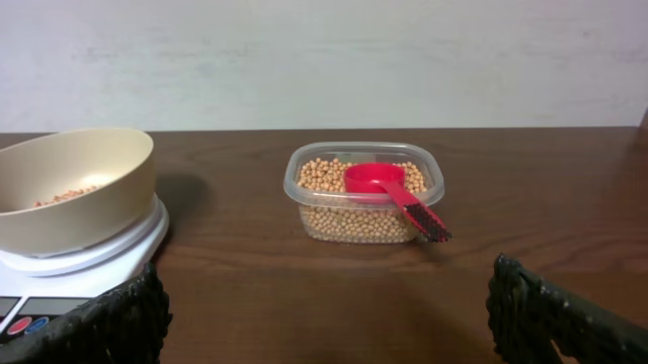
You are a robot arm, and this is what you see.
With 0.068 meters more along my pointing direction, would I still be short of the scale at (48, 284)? Yep.
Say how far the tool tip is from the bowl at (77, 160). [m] 0.398 meters.
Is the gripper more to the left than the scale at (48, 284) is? Nope.
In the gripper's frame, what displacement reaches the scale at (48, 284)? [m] 0.241 meters to the left; 0.131 meters down; 0.148 meters forward.
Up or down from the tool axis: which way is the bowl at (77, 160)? Down.
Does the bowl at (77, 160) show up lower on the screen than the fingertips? Nope.
